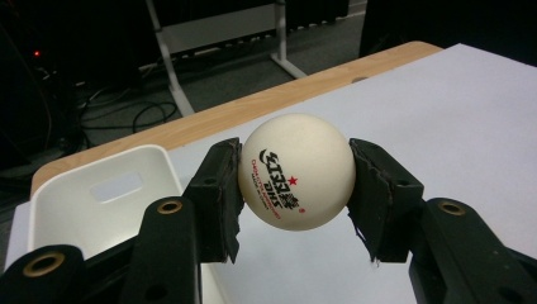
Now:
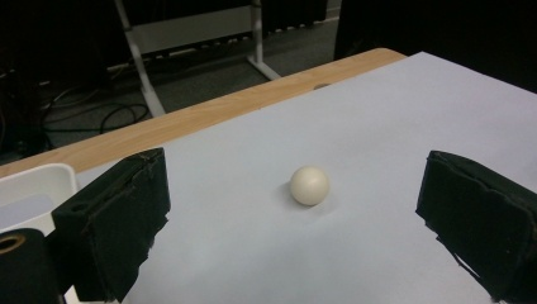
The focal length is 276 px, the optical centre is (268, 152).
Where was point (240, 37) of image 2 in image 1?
[262, 35]
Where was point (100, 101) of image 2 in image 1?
[131, 100]
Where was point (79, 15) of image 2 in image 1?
[114, 18]
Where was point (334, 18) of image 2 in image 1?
[357, 13]
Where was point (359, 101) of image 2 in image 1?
[399, 93]
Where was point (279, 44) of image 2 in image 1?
[301, 42]
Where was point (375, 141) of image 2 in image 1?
[419, 130]
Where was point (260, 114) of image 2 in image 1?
[304, 106]
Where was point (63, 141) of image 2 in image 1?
[99, 137]
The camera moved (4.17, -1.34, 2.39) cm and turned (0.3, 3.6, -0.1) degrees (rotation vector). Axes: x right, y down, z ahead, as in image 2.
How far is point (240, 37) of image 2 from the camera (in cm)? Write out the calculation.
Same point in image 1: (262, 35)
Lens distortion: small
With the camera's turn undone = (262, 35) rotated by (-0.3, -3.6, 0.1) degrees = (245, 36)
Shift in x = 245 − 240 = 5 px, too small to triangulate
Depth ≈ 217.8 cm
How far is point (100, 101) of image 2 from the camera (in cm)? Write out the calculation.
Same point in image 1: (131, 100)
Lens distortion: small
With the camera's turn undone = (131, 100) rotated by (-0.3, -3.6, 0.1) degrees = (109, 99)
Shift in x = 109 − 100 = 9 px, too small to triangulate
Depth ≈ 162.3 cm
